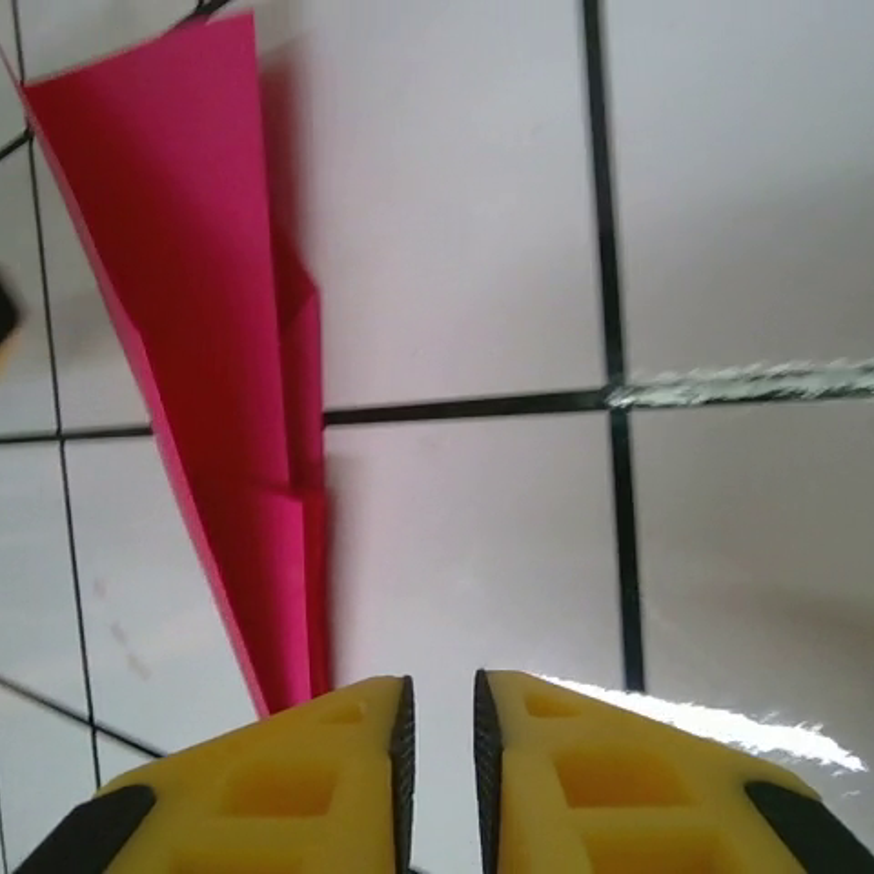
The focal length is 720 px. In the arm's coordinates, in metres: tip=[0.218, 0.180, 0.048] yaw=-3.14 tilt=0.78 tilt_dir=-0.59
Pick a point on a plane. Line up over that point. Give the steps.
Plane: pixel (193, 328)
Where the gripper would land: (589, 632)
Error right in the image ≈ -0.093 m
Error up in the image ≈ 0.057 m
Image right, in the arm's axes = (cos(yaw), sin(yaw)) = (cos(-3.14), sin(-3.14)) = (-1.000, -0.002)
Image up, in the arm's axes = (-sin(yaw), cos(yaw)) = (0.002, -1.000)
Move = error right × image right + error up × image up = -0.093 × (-1.000, -0.002) + 0.057 × (0.002, -1.000) = (0.093, -0.057) m
New position = tip + move = (0.218, 0.180) + (0.093, -0.057) = (0.311, 0.123) m
Distance to move = √(0.093² + (-0.057)²) = 0.109 m
Lined up before moving (within 0.02 m)? 0.109 ≥ 0.02, so no
